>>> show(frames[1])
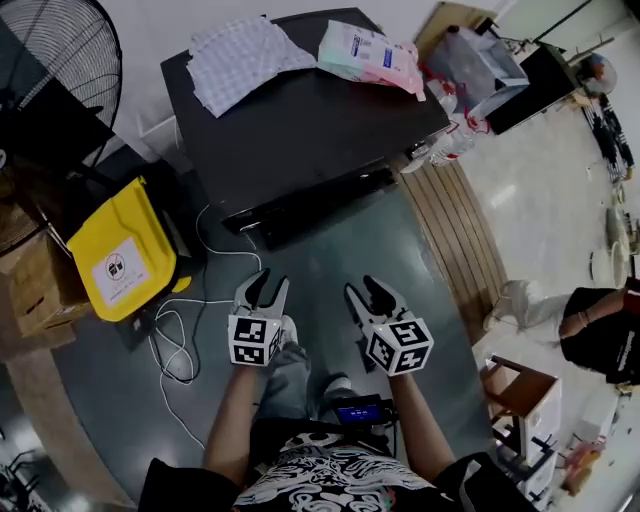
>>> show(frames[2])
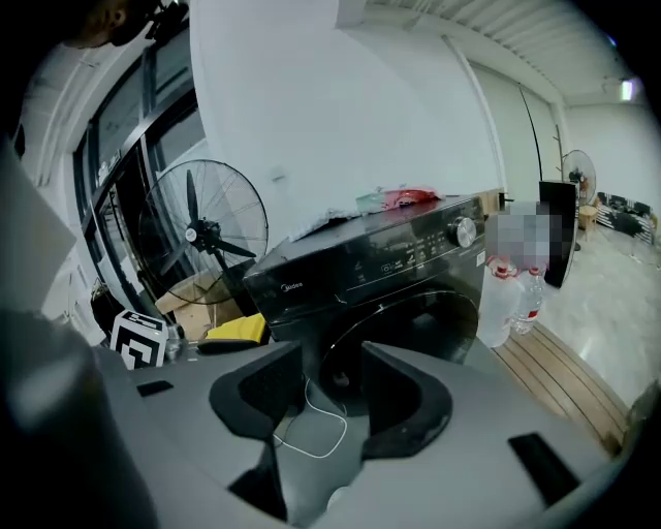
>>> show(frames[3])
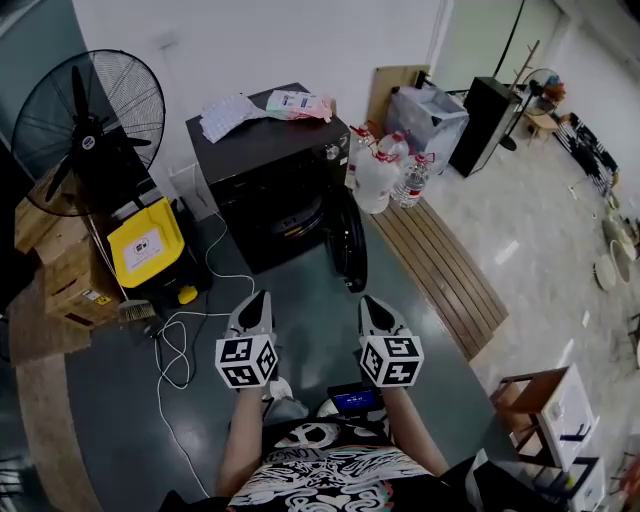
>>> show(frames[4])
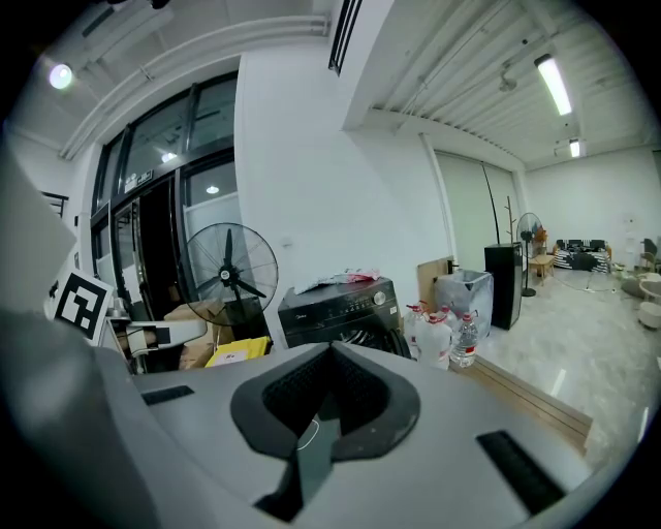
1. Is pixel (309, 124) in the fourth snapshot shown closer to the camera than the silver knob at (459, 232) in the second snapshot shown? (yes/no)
No.
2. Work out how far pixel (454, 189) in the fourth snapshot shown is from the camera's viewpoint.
1.690 m.
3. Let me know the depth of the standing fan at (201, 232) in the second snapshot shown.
0.631 m.
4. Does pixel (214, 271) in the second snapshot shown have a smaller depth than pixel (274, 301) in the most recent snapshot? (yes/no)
Yes.
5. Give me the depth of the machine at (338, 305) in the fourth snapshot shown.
0.685 m.
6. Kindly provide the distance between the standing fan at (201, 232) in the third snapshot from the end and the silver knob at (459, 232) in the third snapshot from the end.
0.973 m.
